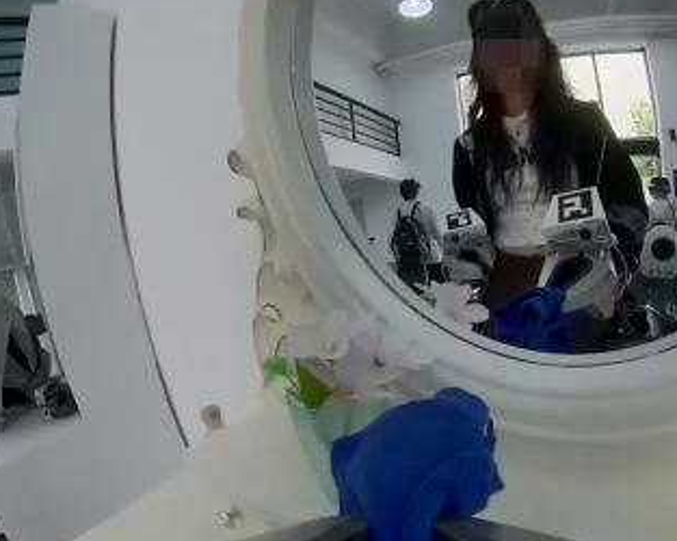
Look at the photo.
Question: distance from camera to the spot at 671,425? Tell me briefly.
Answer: Depth: 0.124 m.

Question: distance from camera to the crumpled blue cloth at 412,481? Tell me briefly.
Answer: Depth: 0.088 m.

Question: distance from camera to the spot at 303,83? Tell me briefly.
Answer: Depth: 0.334 m.

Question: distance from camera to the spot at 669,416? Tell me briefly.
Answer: Depth: 0.125 m.

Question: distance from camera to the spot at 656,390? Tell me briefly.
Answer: Depth: 0.132 m.

